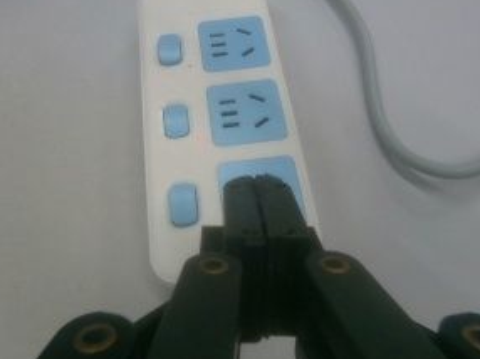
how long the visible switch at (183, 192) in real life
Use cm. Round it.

It measures roughly 2 centimetres.

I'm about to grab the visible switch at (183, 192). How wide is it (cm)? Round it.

I'd put it at 1 centimetre.

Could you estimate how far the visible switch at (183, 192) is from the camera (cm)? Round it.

About 15 centimetres from the camera.

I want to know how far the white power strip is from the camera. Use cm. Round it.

I'd estimate 17 centimetres.

